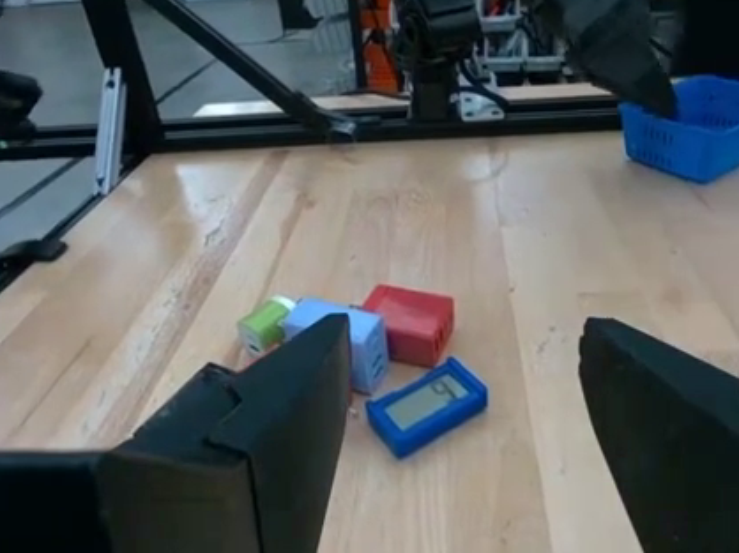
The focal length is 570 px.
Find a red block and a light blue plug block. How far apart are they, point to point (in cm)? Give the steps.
Red block: pixel (418, 313), depth ~ 37.0 cm
Light blue plug block: pixel (372, 331), depth ~ 33.2 cm
Gap across the image ~ 2.8 cm
Depth gap = 37.0 - 33.2 = 3.8 cm
Total distance = sqrt(gap across the image**2 + depth gap**2) = sqrt(2.8**2 + 3.8**2) = 4.7 cm
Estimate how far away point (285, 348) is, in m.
0.087
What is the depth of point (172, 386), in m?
0.368
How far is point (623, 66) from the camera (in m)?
0.443
